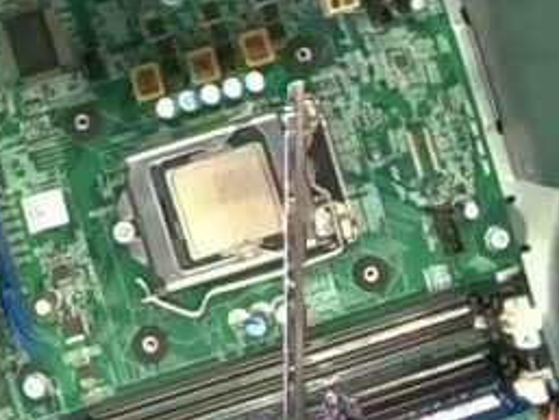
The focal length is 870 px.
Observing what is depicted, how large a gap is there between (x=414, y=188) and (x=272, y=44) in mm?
66

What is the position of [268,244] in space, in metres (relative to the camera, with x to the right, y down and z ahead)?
(-0.004, 0.011, 0.279)

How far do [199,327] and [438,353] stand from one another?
78 millimetres

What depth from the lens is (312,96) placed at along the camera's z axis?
27.6 centimetres

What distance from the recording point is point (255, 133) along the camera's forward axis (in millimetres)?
275

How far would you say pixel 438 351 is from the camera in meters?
0.287

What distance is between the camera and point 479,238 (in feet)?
0.953

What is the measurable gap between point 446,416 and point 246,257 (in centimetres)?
7.8

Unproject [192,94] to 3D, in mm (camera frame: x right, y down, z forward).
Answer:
(-28, -37, 275)

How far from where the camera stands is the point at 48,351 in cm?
28.1

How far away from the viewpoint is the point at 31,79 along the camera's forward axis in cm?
27.2

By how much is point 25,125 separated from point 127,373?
0.284ft

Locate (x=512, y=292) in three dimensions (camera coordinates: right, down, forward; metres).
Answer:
(0.075, 0.026, 0.286)

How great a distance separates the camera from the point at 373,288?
289mm

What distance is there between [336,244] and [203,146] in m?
0.053

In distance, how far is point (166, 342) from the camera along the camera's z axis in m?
0.284

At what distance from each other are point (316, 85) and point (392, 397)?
0.336ft

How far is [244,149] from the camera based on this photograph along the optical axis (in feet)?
0.902
